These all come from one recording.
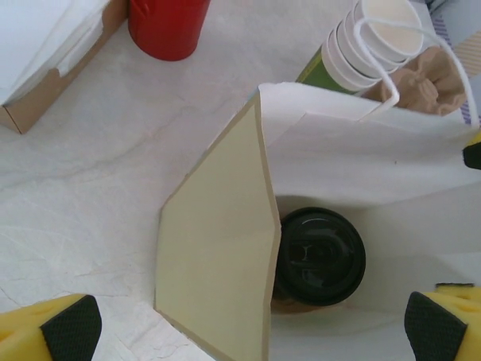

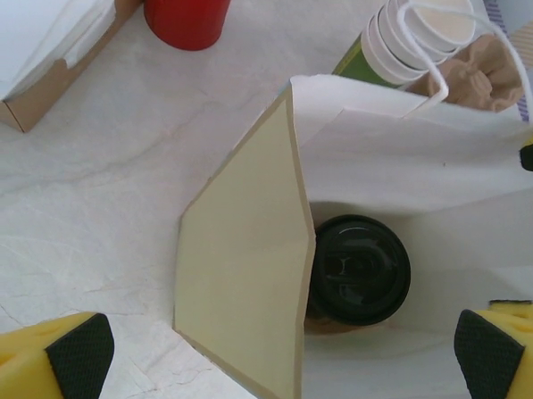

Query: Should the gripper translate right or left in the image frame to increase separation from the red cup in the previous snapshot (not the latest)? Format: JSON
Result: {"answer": "right"}
